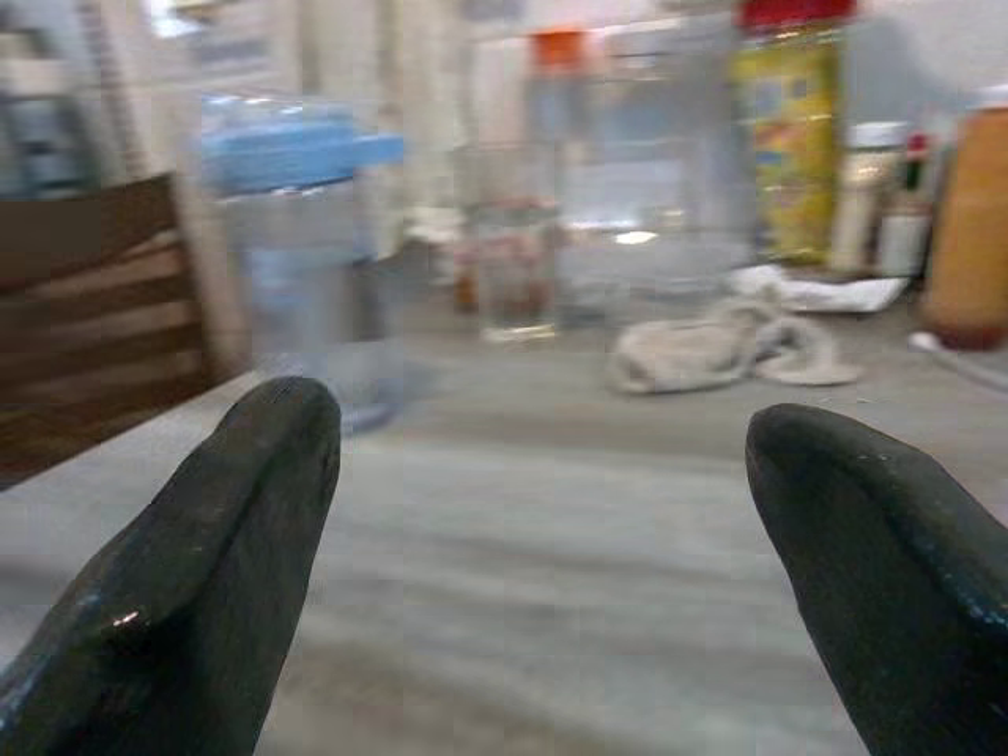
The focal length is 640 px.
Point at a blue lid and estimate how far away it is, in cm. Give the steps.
Position in the image: (268, 145)
Opposite edges: (202, 145), (403, 145)
Span in pixels = 403 - 202 = 201 px
Real span ≈ 10.2 cm
Depth = focal length · real span / span in pixels = 640 · 10.2 / 201 = 32.5 cm
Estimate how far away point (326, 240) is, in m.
0.346
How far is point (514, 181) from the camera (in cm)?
47.2
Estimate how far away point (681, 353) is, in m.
0.413
